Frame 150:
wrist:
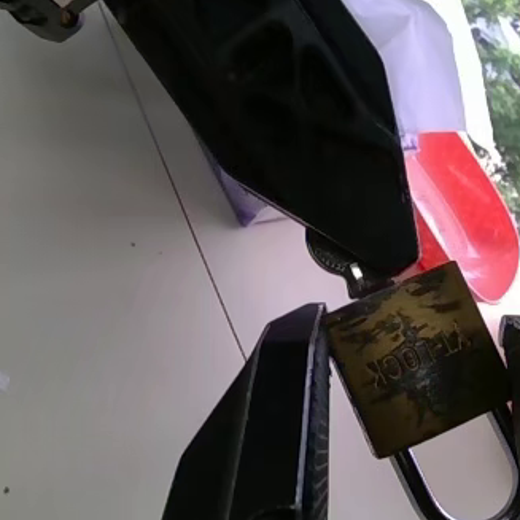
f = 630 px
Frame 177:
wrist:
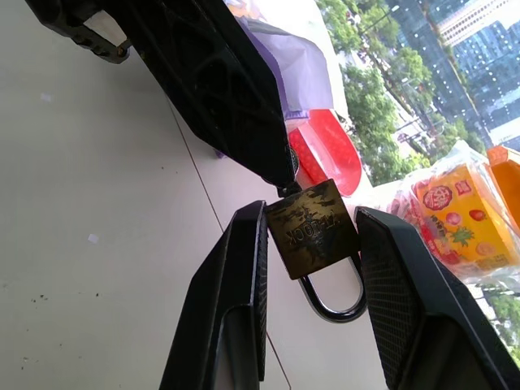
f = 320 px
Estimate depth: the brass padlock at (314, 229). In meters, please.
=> 0.100
